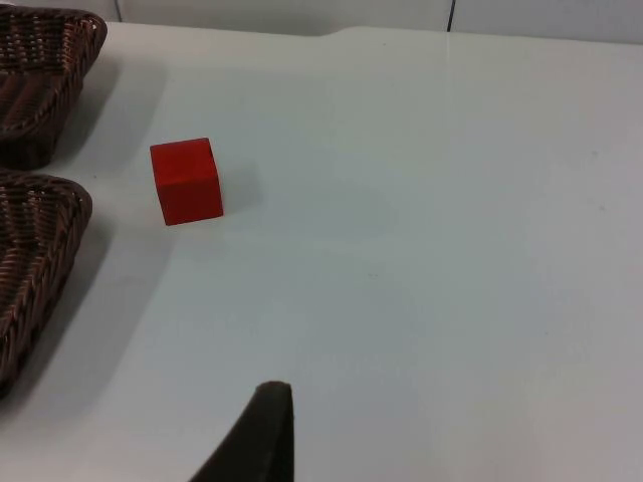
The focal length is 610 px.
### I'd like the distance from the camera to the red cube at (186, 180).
Roughly 487 mm

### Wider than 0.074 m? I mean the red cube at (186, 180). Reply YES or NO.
NO

